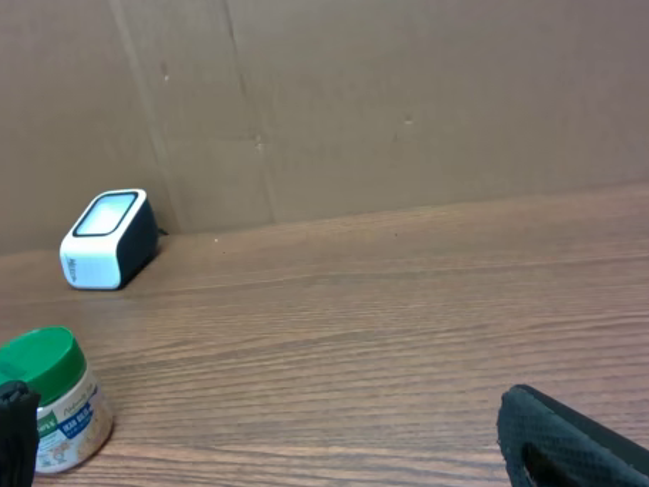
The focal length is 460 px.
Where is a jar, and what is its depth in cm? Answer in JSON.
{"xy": [41, 359], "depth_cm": 31.4}
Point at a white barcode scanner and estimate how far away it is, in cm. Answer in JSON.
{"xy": [107, 251], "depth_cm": 55.0}
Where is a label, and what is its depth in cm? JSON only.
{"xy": [76, 419], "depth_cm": 32.0}
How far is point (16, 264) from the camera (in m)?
0.72
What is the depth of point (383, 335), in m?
0.39
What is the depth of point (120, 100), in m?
0.63
